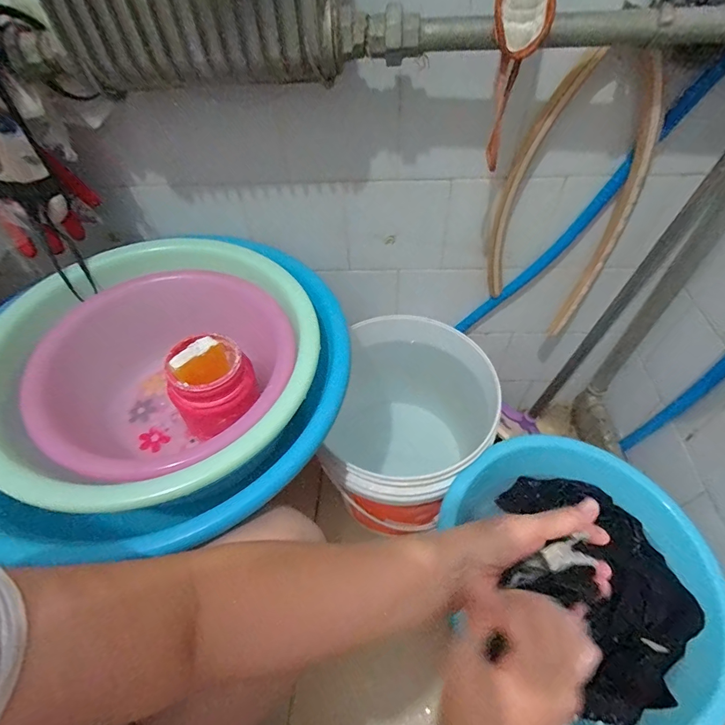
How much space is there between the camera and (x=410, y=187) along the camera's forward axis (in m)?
0.555

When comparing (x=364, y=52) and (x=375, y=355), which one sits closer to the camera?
(x=364, y=52)

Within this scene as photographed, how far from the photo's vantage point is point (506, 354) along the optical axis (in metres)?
0.801

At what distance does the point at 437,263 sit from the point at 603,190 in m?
0.239

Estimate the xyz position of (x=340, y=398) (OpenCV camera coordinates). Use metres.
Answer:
(-0.025, 0.039, 0.440)

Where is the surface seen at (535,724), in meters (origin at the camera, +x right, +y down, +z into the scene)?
(0.099, 0.208, 0.229)

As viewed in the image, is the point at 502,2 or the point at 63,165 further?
the point at 63,165

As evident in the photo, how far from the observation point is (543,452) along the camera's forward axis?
1.925ft

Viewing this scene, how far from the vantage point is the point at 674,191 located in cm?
54.9

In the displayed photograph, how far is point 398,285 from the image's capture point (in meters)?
0.685

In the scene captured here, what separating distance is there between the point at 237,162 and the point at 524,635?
1.921 feet

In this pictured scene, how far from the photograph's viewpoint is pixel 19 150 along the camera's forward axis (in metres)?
0.435

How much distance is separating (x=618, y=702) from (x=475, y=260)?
0.580 metres

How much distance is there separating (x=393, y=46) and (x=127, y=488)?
1.544 feet

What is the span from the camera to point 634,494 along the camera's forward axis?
560 mm

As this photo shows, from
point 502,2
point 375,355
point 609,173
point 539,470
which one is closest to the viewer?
point 502,2

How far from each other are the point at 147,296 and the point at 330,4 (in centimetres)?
39.2

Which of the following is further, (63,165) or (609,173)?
(609,173)

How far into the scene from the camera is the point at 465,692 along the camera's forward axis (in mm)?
241

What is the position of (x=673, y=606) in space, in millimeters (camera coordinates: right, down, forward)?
(389, 305, 497)

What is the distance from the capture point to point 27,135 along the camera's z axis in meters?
0.447

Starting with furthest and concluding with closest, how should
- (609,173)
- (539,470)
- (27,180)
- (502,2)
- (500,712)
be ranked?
1. (539,470)
2. (609,173)
3. (27,180)
4. (502,2)
5. (500,712)

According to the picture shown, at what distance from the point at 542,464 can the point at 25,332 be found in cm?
69.5
